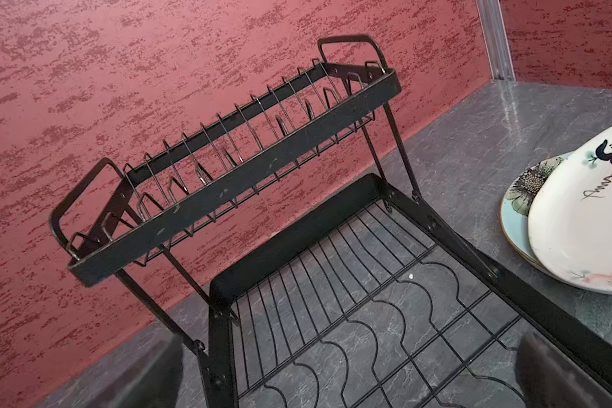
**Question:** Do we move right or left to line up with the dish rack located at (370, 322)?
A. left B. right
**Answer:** B. right

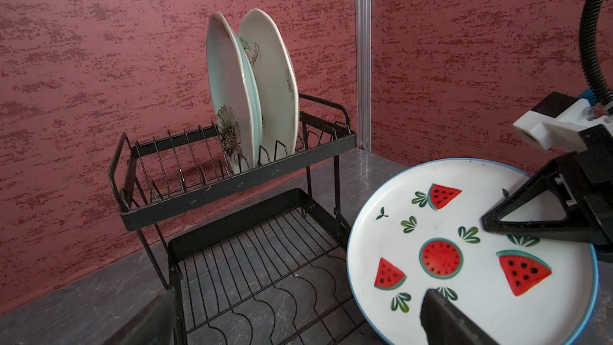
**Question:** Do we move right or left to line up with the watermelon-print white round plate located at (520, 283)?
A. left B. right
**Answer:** B. right

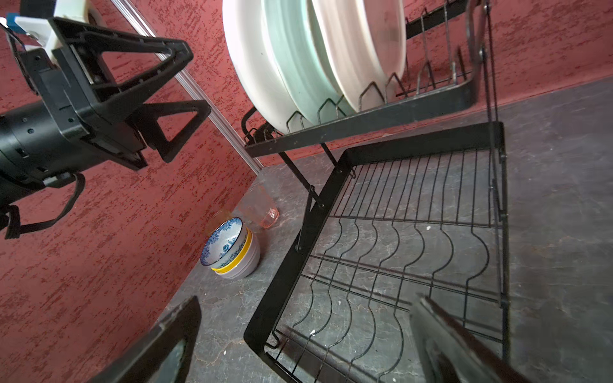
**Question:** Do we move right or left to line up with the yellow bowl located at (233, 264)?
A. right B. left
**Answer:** B. left

